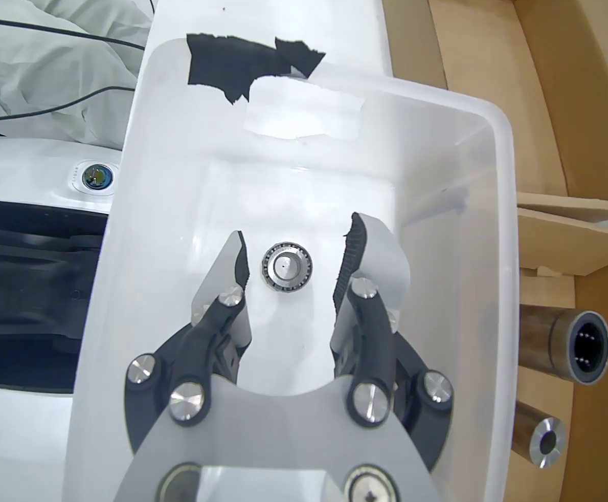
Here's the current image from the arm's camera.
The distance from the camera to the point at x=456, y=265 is fifteen centimetres.
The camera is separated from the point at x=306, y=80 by twelve centimetres.
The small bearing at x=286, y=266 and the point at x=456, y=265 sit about twelve centimetres from each other.
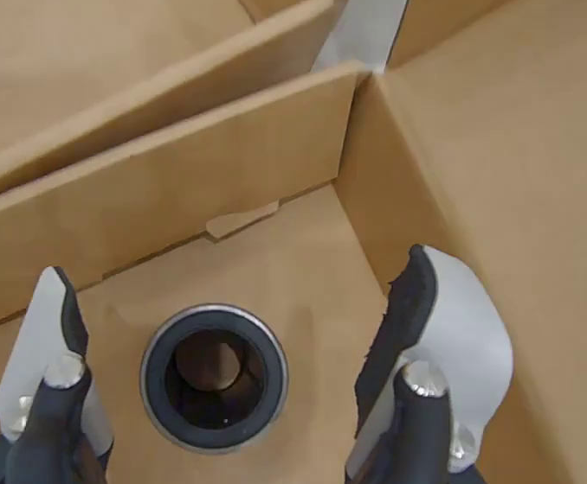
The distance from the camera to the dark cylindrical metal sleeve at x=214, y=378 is nineteen centimetres.
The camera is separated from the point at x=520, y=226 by fifteen centimetres.
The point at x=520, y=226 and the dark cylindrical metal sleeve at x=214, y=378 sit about fourteen centimetres from each other.
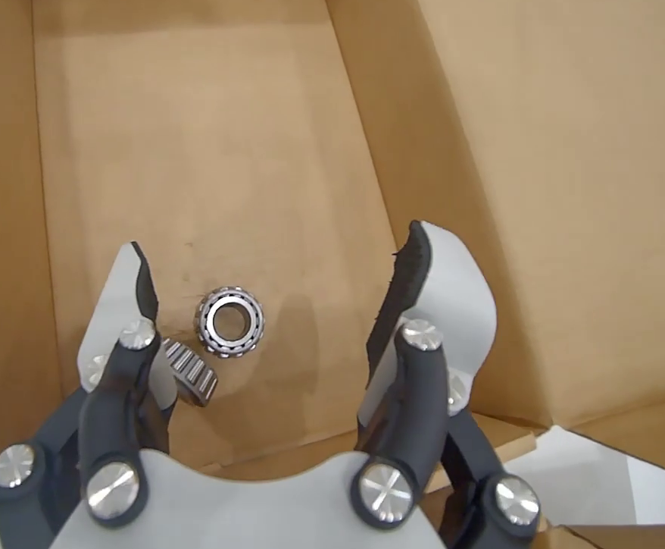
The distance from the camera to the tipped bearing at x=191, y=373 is sixteen centimetres.
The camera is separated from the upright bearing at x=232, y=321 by nineteen centimetres.
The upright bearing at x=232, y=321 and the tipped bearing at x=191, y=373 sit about four centimetres from each other.
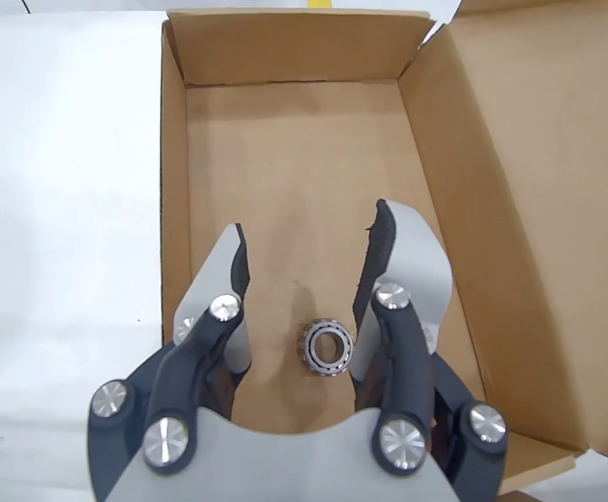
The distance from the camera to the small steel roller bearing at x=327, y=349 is twenty-two centimetres.
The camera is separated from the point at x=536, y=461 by sixteen centimetres.
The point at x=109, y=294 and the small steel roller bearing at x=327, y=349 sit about sixteen centimetres from each other.
